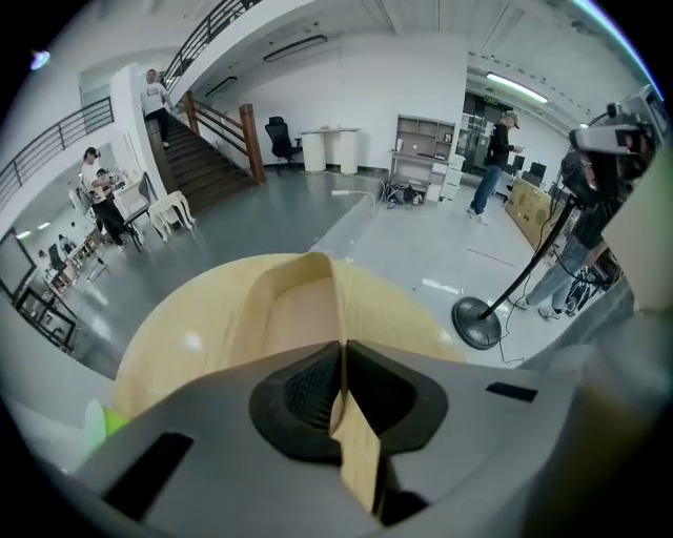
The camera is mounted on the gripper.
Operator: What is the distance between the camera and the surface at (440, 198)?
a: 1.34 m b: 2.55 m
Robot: b: 2.55 m
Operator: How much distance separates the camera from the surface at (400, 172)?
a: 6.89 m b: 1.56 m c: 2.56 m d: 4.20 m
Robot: c: 2.56 m
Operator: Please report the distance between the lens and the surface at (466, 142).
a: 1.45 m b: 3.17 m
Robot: b: 3.17 m
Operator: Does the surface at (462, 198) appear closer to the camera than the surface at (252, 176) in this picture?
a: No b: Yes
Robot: a: No
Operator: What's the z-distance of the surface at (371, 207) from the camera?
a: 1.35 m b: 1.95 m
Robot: b: 1.95 m
